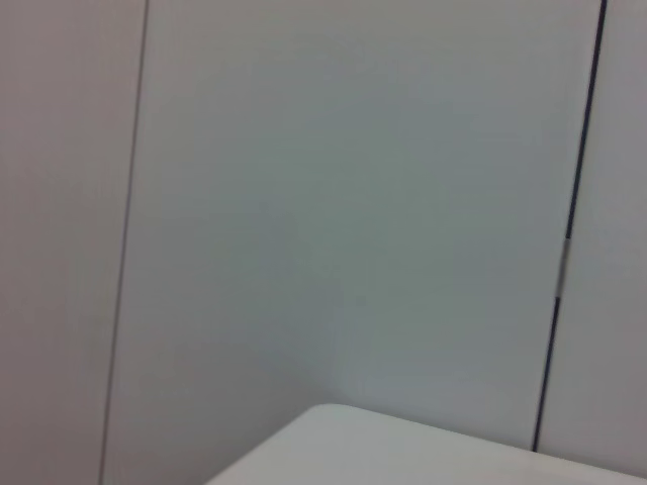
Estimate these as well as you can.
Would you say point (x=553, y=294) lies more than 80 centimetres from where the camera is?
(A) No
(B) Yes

A

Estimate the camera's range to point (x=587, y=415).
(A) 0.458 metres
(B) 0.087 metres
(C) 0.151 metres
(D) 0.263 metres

A

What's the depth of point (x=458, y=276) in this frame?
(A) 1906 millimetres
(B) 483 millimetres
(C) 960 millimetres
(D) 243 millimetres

B

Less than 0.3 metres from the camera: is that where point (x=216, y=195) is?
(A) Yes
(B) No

B

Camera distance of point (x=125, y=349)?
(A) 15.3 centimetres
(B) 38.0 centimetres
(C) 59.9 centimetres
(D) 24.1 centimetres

C

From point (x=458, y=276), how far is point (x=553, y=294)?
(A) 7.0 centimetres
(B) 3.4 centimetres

A

